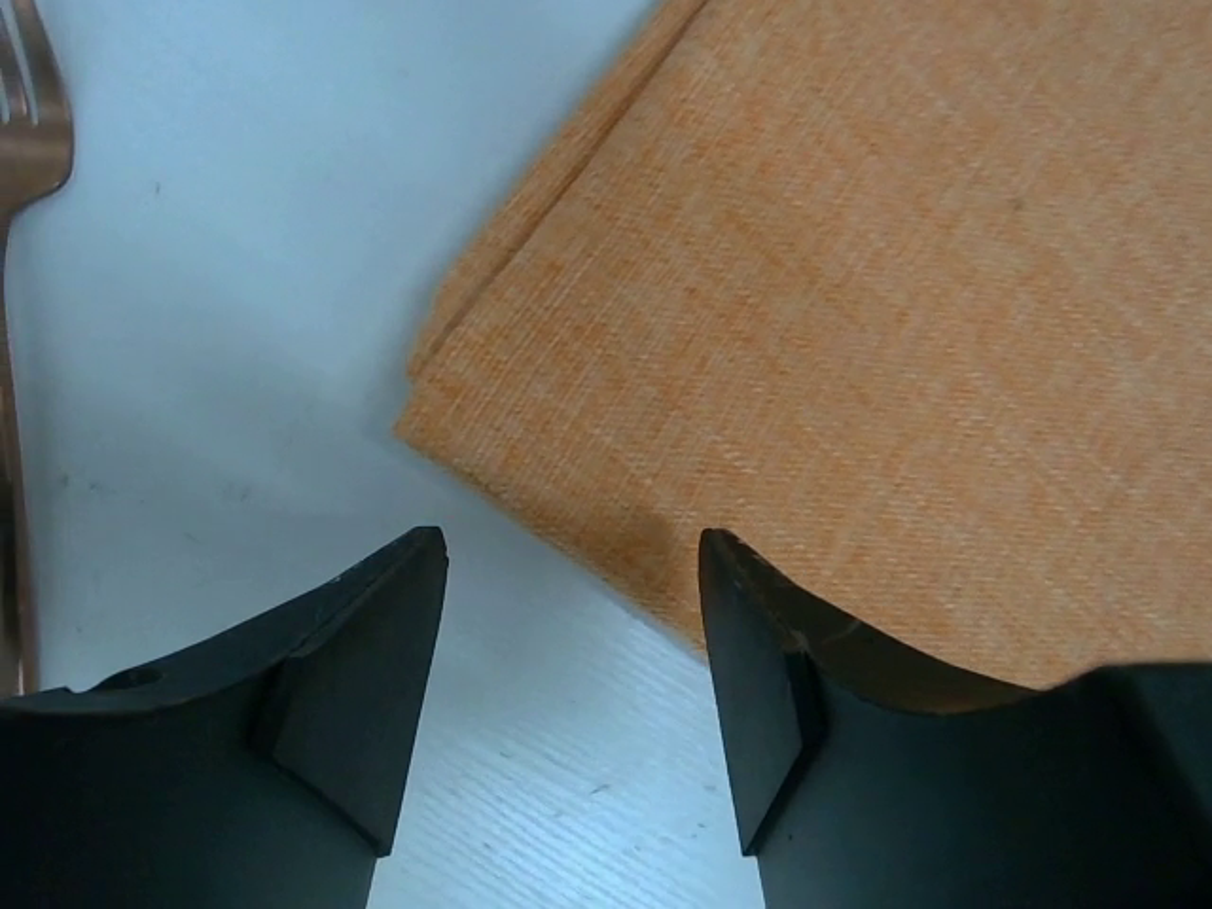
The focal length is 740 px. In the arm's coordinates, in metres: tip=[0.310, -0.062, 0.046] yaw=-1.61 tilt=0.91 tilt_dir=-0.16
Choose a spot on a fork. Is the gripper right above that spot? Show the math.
Fork: at (35, 118)
Spot straight below the gripper: (570, 536)
Gap right in the image: about -0.118 m
Gap up in the image: about 0.093 m
Image right, in the arm's axes = (cos(yaw), sin(yaw)) = (cos(-1.61), sin(-1.61)) = (-0.039, -0.999)
Image up, in the arm's axes = (-sin(yaw), cos(yaw)) = (0.999, -0.039)
Move = gap right * image right + gap up * image up = -0.118 * (-0.039, -0.999) + 0.093 * (0.999, -0.039) = (0.098, 0.114) m
New position = tip + move = (0.310, -0.062) + (0.098, 0.114) = (0.408, 0.052) m
Distance to move = sqrt(0.098^2 + 0.114^2) = 0.150 m
Lined up (within 0.02 m)? 0.150 >= 0.02, so no
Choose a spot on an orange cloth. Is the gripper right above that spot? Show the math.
Orange cloth: at (843, 288)
Spot straight below the gripper: (570, 536)
Gap right in the image: about 0.069 m
Gap up in the image: about 0.060 m
Image right, in the arm's axes = (cos(yaw), sin(yaw)) = (cos(-1.61), sin(-1.61)) = (-0.039, -0.999)
Image up, in the arm's axes = (-sin(yaw), cos(yaw)) = (0.999, -0.039)
Move = gap right * image right + gap up * image up = 0.069 * (-0.039, -0.999) + 0.060 * (0.999, -0.039) = (0.057, -0.071) m
New position = tip + move = (0.310, -0.062) + (0.057, -0.071) = (0.367, -0.133) m
Distance to move = sqrt(0.057^2 + (-0.071)^2) = 0.091 m
Lined up (within 0.02 m)? 0.091 >= 0.02, so no
